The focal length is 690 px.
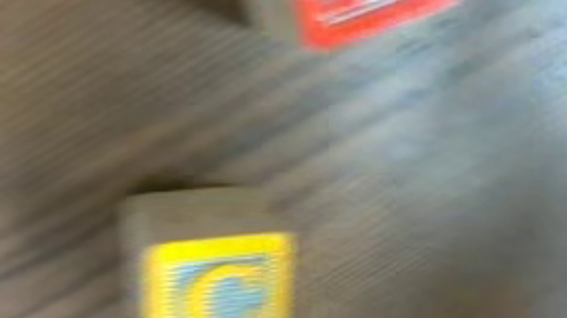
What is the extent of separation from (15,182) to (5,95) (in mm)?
21

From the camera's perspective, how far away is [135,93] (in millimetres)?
156

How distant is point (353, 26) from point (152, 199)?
0.201 ft

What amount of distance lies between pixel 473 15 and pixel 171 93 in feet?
0.248

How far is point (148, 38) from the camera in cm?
15.4

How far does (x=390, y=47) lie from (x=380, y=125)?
0.063 feet

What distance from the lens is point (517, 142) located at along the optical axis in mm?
197

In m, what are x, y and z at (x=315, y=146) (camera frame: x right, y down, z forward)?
(0.007, -0.003, 0.176)

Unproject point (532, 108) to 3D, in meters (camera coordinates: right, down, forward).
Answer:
(0.062, -0.012, 0.195)

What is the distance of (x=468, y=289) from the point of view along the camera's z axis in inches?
8.15

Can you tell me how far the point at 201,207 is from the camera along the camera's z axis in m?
0.165

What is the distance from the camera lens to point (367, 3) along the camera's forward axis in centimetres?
13.8

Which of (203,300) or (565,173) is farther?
(565,173)

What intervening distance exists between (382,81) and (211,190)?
1.93 inches

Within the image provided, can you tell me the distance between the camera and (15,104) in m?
0.147

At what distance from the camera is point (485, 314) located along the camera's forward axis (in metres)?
0.212

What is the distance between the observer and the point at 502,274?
0.687 feet

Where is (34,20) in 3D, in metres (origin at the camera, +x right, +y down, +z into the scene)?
(-0.054, -0.031, 0.144)
